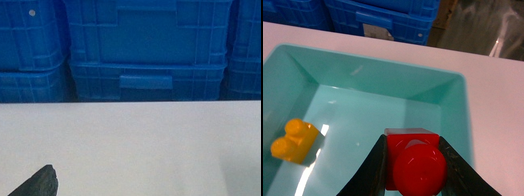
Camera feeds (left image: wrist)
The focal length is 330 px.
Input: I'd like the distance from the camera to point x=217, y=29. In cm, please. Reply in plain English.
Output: Maybe 58.6 cm.
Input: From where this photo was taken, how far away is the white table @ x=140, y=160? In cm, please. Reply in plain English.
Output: 47.7 cm or so.
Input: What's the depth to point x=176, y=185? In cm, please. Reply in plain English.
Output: Estimated at 42.9 cm.
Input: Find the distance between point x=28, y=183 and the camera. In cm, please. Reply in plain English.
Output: Around 9.1 cm.
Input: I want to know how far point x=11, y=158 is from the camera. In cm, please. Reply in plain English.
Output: It's about 50.0 cm away.
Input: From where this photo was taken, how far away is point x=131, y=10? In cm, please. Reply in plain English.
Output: Looks like 57.6 cm.
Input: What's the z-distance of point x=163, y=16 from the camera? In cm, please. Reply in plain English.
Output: I'd estimate 57.6 cm.
